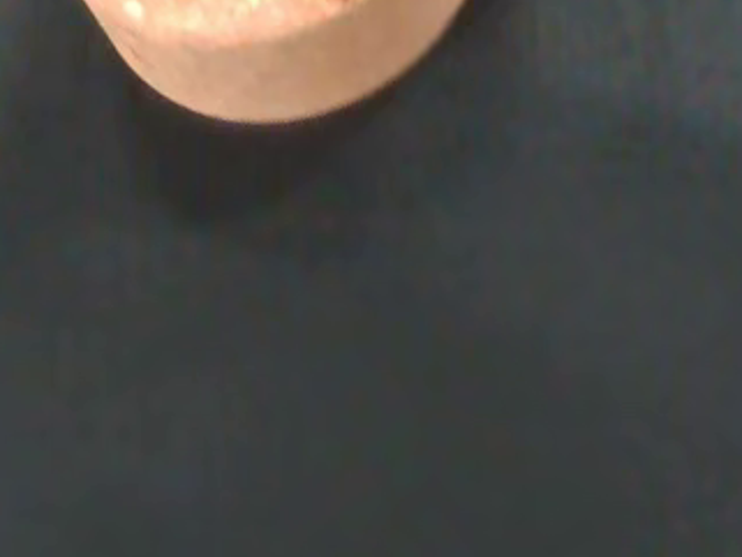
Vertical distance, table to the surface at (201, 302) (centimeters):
0.0
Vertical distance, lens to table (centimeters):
24.0
